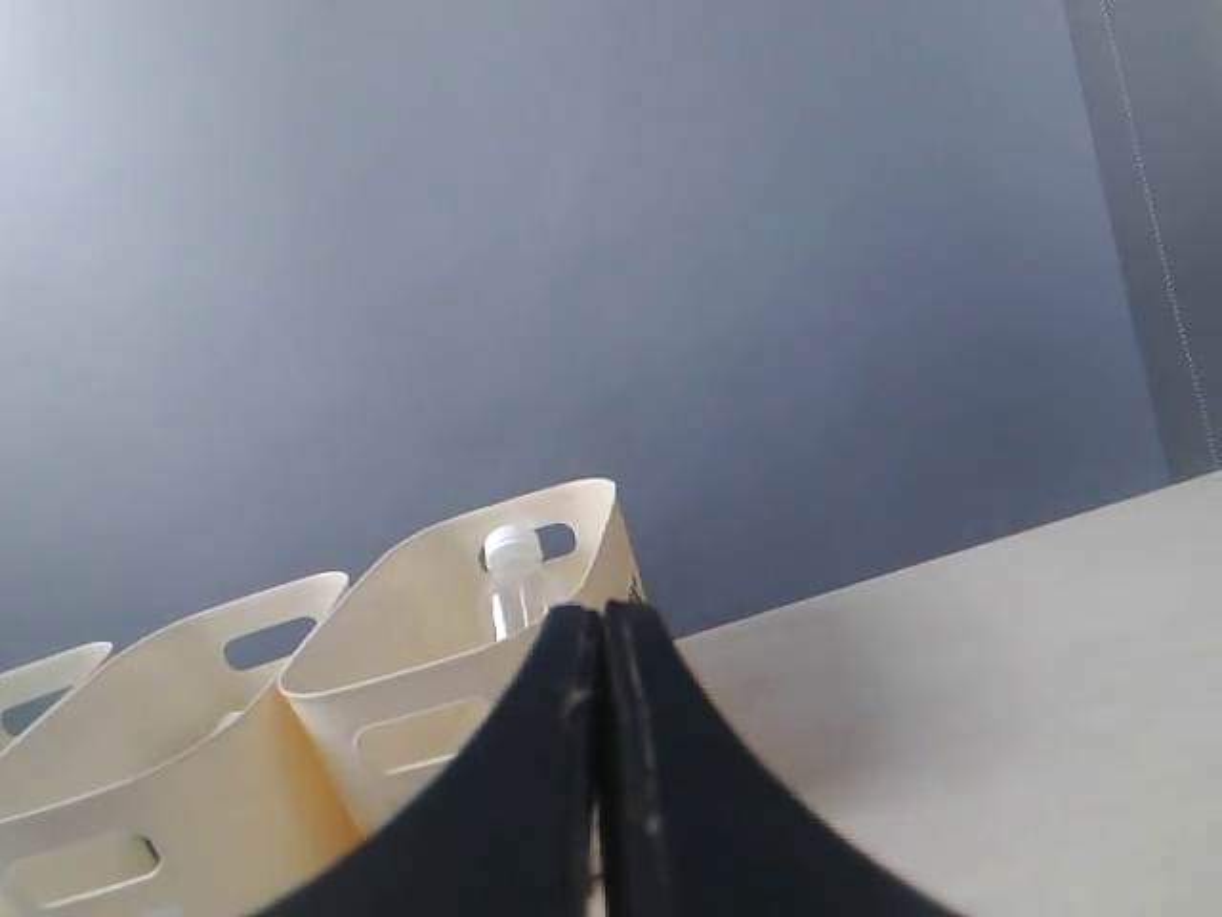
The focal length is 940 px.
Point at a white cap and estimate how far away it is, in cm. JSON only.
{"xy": [510, 545], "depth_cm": 67.0}
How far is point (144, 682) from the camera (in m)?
0.66
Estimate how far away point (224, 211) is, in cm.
94.4
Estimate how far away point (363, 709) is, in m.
0.46
